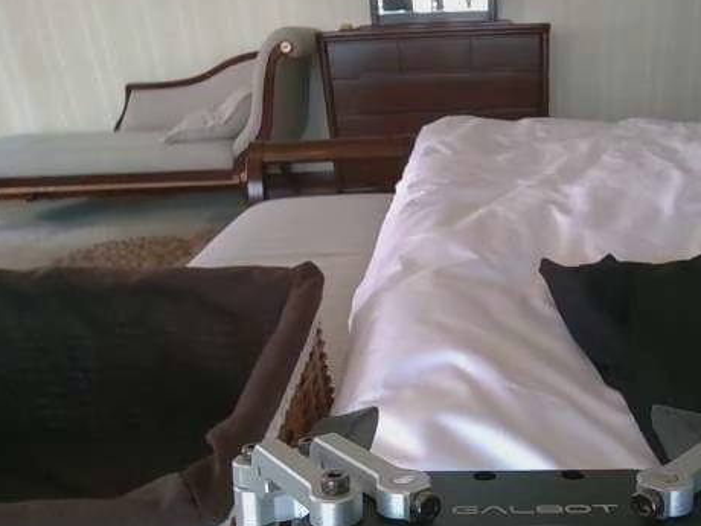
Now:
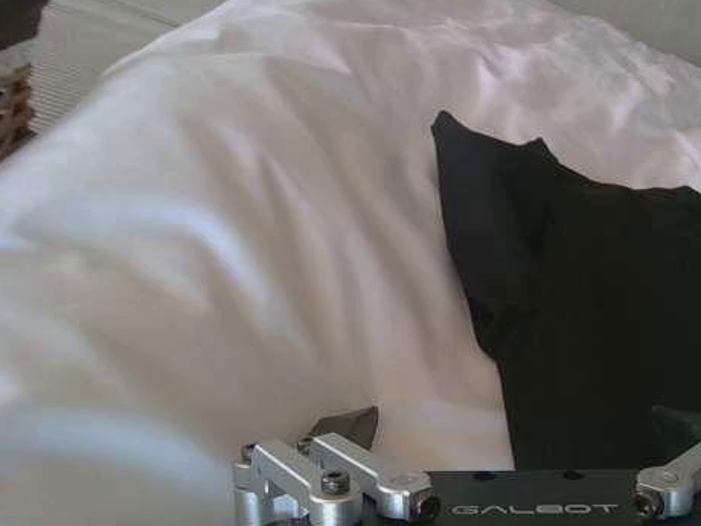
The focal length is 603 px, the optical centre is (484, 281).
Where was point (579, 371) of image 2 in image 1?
[666, 381]
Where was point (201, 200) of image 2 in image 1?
[450, 353]
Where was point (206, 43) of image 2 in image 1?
[398, 273]
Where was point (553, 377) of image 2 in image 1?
[652, 388]
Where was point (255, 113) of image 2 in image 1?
[446, 303]
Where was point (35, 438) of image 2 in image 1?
[445, 449]
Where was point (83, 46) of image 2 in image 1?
hidden
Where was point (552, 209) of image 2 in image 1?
[629, 295]
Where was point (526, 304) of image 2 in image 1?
[626, 355]
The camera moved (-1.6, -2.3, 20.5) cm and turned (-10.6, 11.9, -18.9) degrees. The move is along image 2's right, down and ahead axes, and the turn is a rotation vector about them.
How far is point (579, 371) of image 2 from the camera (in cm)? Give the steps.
Same point in image 1: (666, 381)
Lens distortion: small
Corrected for the turn = (666, 381) rotated by (10.6, -11.9, 18.9) degrees = (514, 299)
Shift in y = 299 − 371 = -72 px
Pixels from centre = 299 − 281 = 18 px
Depth = (focal length × move down − pixels from centre × move ahead) ÷ shift = (603 × (-2.3) − 18 × 20.5) ÷ (-72) = (-1386.9 − 369) ÷ (-72) = -1755.9 ÷ (-72) = 24.4 cm
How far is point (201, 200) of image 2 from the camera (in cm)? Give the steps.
Same point in image 1: (450, 353)
Lens distortion: small
Corrected for the turn = (450, 353) rotated by (10.6, -11.9, 18.9) degrees = (319, 207)
Shift in x = 319 − 201 = 118 px
Pixels from centre = 319 − 484 = -165 px
Depth = (focal length × move right − pixels from centre × move ahead) ÷ shift = (603 × (-1.6) − (-165) × 20.5) ÷ 118 = (-964.8 − (-3382.5)) ÷ 118 = 2417.7 ÷ 118 = 20.5 cm
